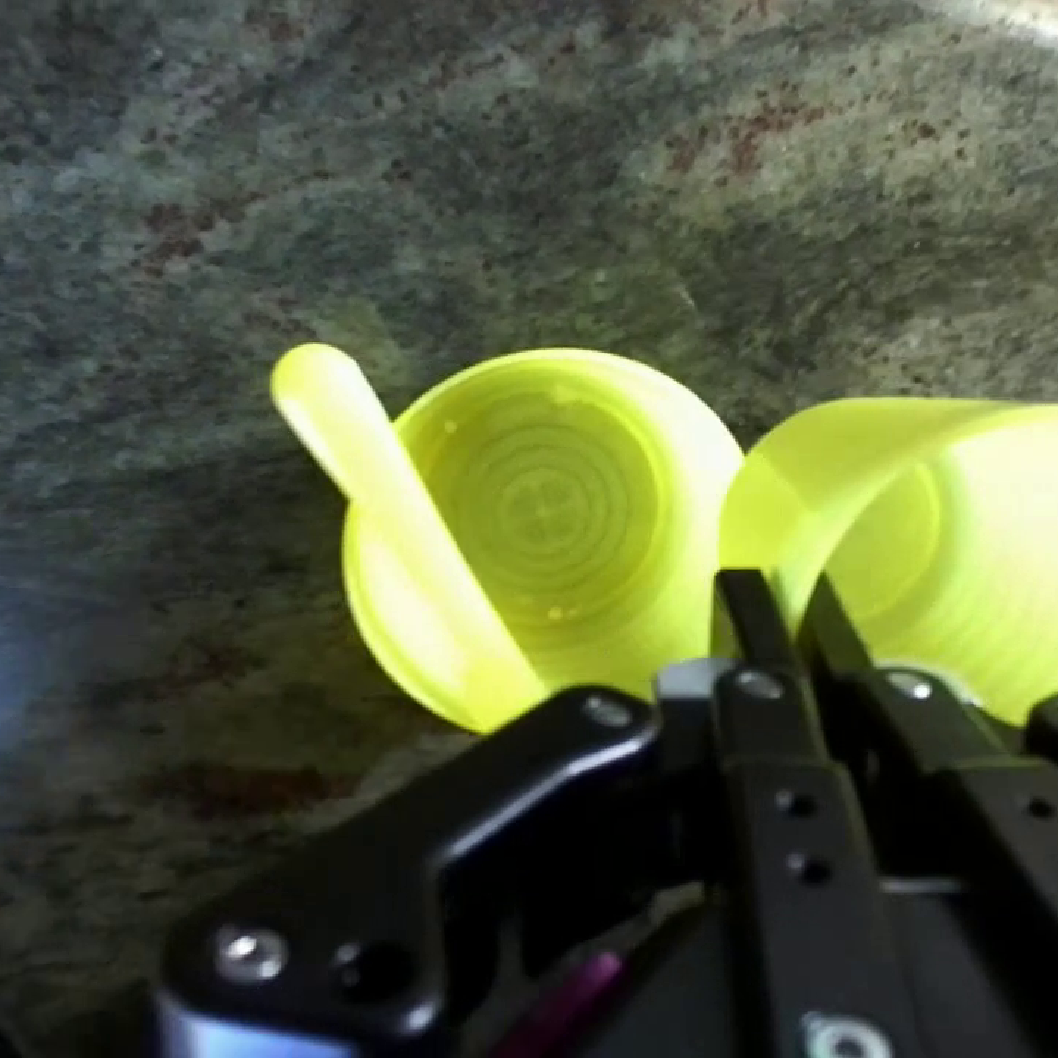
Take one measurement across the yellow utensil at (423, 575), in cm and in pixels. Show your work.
Actual size ≈ 11.4 cm
Opposite edges: (295, 350), (494, 700)
Size in pixels = √((494 − 295)² + (700 − 350)²) = 403 px
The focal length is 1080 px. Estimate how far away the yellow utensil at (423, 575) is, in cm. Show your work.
Depth = focal length × actual size ÷ size in pixels = 1080 × 11.4 ÷ 403 = 30.6 cm
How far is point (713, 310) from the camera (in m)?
0.34
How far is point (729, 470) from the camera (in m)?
0.30
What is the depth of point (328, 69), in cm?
30.0
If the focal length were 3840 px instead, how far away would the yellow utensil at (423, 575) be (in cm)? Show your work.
Depth = focal length × actual size ÷ size in pixels = 3840 × 11.4 ÷ 403 = 108.6 cm
